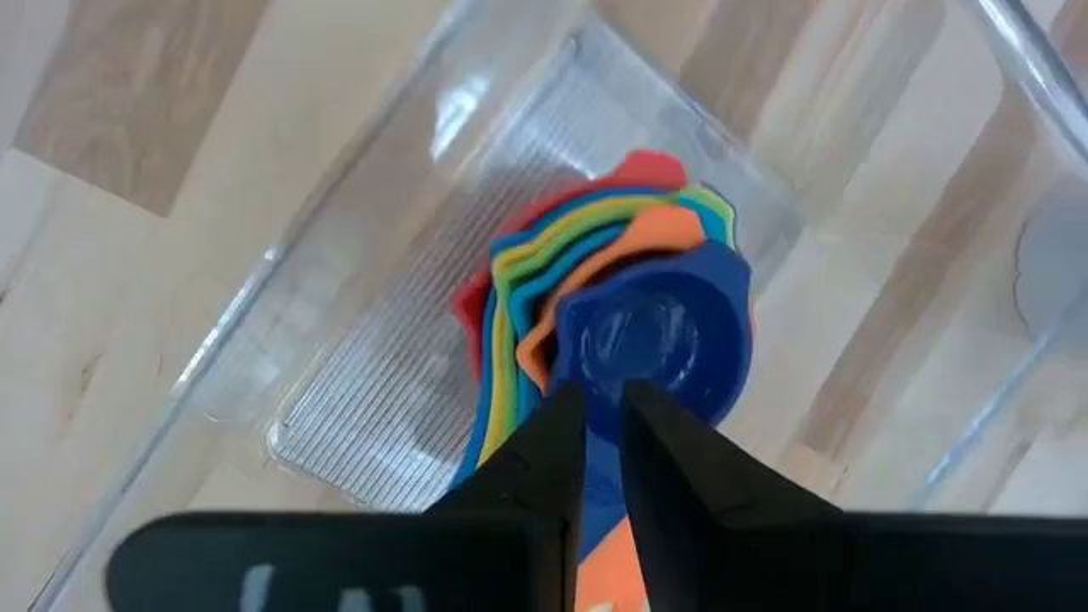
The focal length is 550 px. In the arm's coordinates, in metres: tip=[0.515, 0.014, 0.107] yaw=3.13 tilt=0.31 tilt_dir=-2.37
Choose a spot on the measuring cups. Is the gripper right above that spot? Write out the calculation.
Measuring cups: at (629, 306)
Going straight down, the gripper lands at: (564, 366)
Gap right in the image ≈ 0.019 m
Gap up in the image ≈ 0.014 m
Image right, in the arm's axes = (cos(yaw), sin(yaw)) = (cos(3.13), sin(3.13)) = (-1.000, 0.012)
Image up, in the arm's axes = (-sin(yaw), cos(yaw)) = (-0.012, -1.000)
Move = gap right × image right + gap up × image up = 0.019 × (-1.000, 0.012) + 0.014 × (-0.012, -1.000) = (-0.019, -0.014) m
Goal = tip + move = (0.515, 0.014) + (-0.019, -0.014) = (0.496, 0.000) m
Length of the move = √((-0.019)² + (-0.014)²) = 0.024 m
Lined up (within 0.02 m)? 0.024 ≥ 0.02, so no
